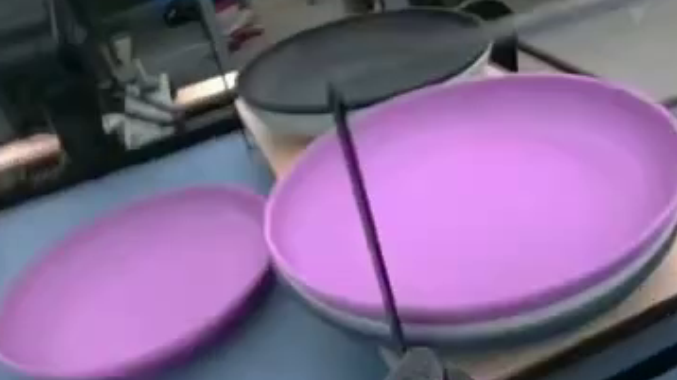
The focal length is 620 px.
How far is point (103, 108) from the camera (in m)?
0.591
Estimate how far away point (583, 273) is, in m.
0.217
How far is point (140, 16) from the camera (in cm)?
316.2
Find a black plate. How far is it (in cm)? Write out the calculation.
Pixel: (386, 53)
Edge pixels: (242, 96), (481, 24)
Apparent size = √((481 - 242)² + (96 - 24)²) = 250 px
Physical size ≈ 19.1 cm
Depth = focal length · physical size / apparent size = 620 · 19.1 / 250 = 47.4 cm
